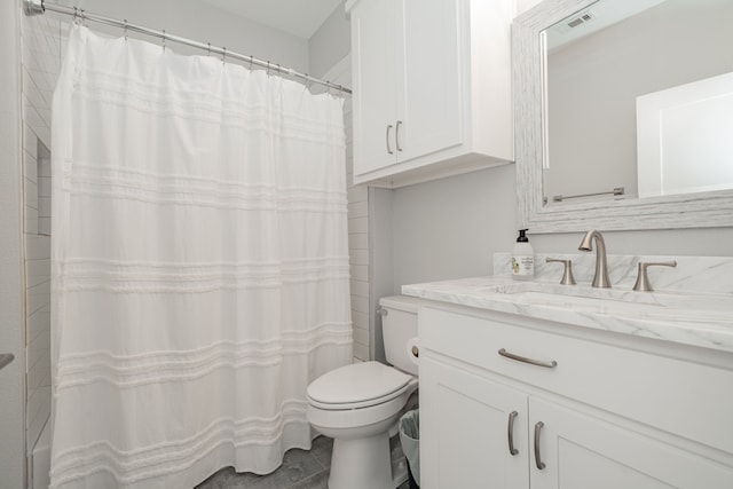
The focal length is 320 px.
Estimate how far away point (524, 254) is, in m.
1.218
